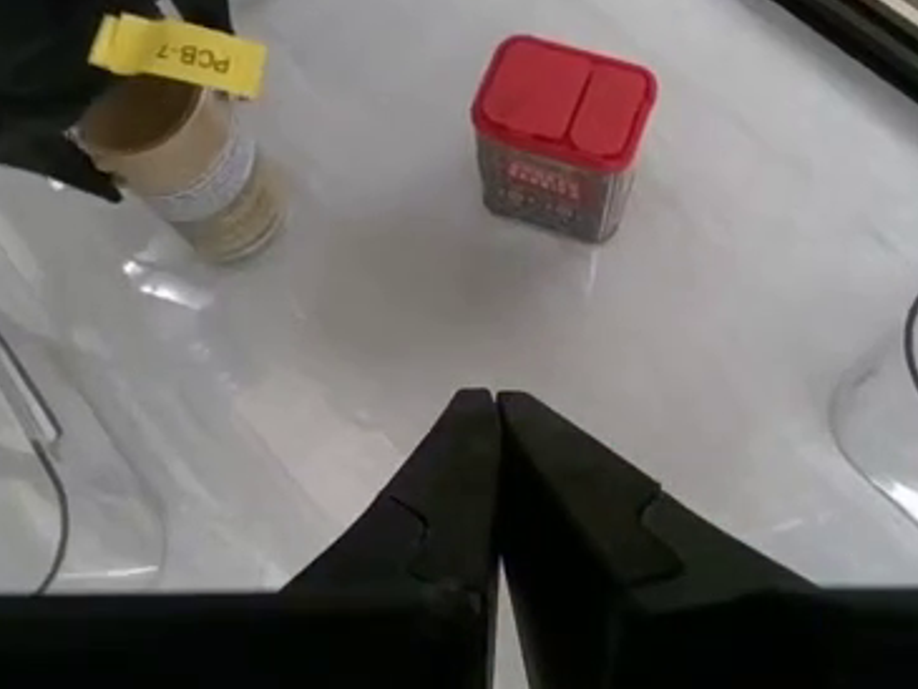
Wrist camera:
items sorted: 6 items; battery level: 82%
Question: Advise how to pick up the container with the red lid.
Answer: Grip it gently by its opposite sides, keeping the lid shut.

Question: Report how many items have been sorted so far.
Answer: 6 items

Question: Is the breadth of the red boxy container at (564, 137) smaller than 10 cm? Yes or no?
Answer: yes

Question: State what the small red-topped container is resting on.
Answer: A pale, shiny surface.

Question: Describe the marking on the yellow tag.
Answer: It has dark printed text reading PCB-7, which appears upside down.

